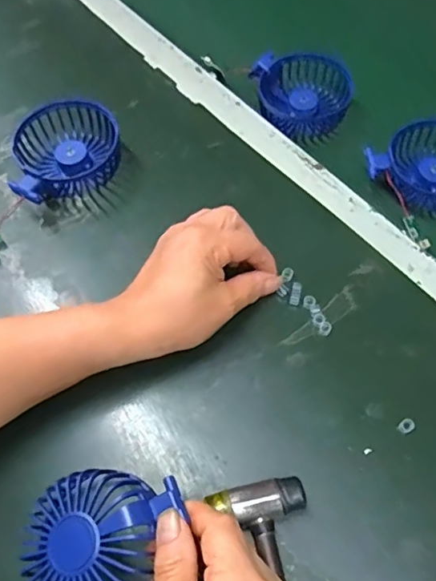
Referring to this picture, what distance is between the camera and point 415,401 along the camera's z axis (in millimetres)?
352

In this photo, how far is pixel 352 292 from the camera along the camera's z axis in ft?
1.303

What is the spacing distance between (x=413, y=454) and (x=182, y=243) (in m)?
0.210

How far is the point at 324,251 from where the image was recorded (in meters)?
0.419

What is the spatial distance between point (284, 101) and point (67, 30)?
24.6cm

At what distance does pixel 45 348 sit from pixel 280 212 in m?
0.228

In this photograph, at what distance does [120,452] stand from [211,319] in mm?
111

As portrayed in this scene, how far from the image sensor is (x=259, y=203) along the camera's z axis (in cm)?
44.6

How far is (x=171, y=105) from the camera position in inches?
19.94

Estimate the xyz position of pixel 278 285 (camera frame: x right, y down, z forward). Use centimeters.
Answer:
(4.6, -0.1, 39.4)

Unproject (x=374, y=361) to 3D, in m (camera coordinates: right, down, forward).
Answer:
(0.113, 0.053, 0.366)

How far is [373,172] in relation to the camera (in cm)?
46.1

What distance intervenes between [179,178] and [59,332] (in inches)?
7.86

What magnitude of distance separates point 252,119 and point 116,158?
5.45 inches

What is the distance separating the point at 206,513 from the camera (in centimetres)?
27.3

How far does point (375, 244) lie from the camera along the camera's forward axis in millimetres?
428

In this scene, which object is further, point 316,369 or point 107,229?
point 107,229

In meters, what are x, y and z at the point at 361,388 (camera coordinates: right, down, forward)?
(0.101, 0.071, 0.357)

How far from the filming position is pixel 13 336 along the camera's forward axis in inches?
12.24
